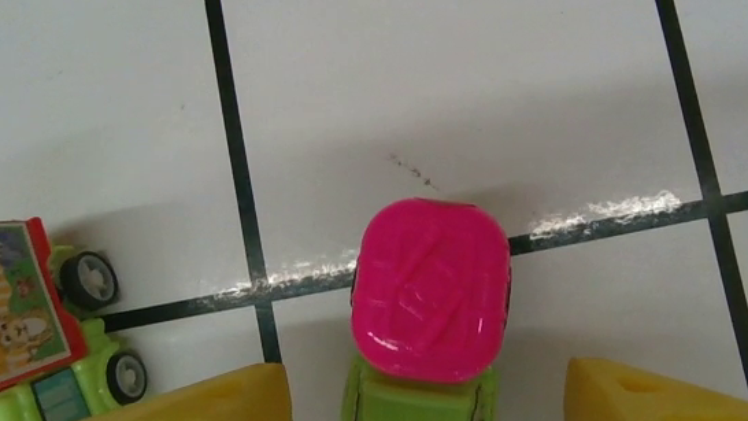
Input: Tool tip moves 20 mm along its heading. Still short of the orange-topped vehicle near (30, 335) afterwards? True or false?
Output: false
Input: If I wanted my jaws lined up with the orange-topped vehicle near (30, 335), how far would I slide sideways? Roughly is fine. Use a full sentence.
Output: In the left-right direction, the orange-topped vehicle near (30, 335) is displaced from the claw by 72 mm left.
